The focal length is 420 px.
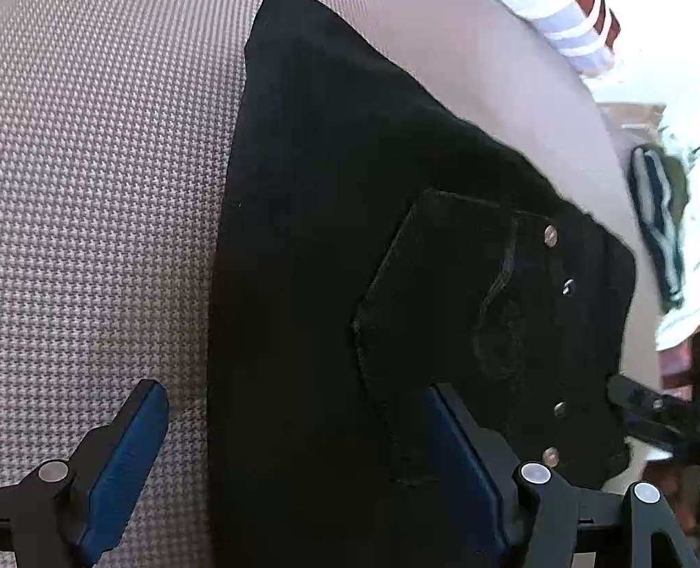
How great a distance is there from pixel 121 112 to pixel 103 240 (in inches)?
1.83

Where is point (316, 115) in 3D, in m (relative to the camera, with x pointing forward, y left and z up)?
(0.117, 0.009, 0.050)

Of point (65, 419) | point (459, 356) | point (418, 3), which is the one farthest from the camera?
point (418, 3)

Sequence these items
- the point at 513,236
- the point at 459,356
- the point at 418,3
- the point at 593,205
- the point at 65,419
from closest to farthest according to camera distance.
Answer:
the point at 65,419 < the point at 459,356 < the point at 513,236 < the point at 418,3 < the point at 593,205

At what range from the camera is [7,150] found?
0.09 metres

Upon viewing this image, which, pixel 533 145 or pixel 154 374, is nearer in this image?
pixel 154 374

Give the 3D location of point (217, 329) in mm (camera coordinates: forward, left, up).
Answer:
(106, 34, -12)

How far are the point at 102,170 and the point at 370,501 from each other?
0.13 m

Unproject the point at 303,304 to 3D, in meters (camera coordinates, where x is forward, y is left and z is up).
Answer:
(0.114, 0.012, -0.006)

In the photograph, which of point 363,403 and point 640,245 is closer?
point 363,403

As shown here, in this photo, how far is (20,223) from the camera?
3.60 inches

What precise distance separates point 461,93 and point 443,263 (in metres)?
0.18

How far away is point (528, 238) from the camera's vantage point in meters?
0.17

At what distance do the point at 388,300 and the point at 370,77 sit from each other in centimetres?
7.2

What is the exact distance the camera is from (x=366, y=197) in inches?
4.90

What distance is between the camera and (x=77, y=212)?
0.10 metres

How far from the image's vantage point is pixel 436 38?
268 mm

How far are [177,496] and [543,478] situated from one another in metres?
0.10

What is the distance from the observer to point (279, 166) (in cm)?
11.3

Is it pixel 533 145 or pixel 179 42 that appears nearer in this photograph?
pixel 179 42

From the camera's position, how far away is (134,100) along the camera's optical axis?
0.12m

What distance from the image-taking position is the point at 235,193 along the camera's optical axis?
0.366 feet

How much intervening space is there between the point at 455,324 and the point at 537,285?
0.06 m
